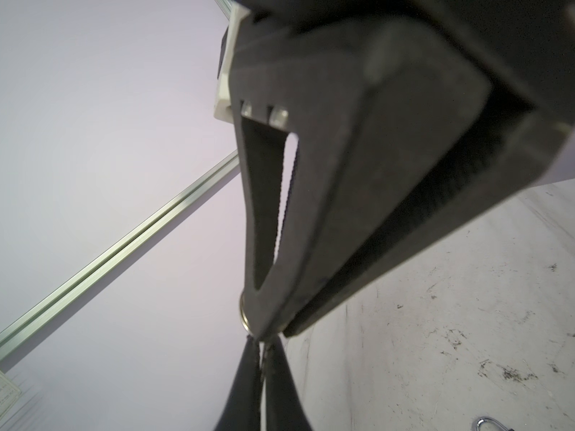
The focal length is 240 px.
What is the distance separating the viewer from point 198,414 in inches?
18.19

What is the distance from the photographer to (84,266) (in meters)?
0.386

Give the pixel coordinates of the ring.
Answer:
(242, 315)

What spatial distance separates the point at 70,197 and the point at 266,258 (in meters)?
0.487

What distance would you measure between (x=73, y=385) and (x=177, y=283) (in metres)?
0.212

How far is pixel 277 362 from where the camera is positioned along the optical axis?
0.078 m

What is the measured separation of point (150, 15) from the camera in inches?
20.90

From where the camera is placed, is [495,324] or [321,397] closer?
[495,324]

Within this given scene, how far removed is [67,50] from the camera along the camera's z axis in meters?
0.422

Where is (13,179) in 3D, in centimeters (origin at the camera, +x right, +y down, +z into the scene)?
(-44.4, -5.4, 35.1)

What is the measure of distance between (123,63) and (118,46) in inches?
1.47

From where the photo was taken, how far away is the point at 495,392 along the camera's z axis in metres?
0.294

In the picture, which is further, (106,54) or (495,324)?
(106,54)

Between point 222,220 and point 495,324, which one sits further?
point 222,220

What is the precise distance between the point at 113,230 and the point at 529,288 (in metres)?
0.648

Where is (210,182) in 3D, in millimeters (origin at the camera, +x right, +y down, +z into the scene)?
(-173, -69, 525)

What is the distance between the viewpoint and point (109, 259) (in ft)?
1.311

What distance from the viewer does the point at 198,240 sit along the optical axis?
0.513 m
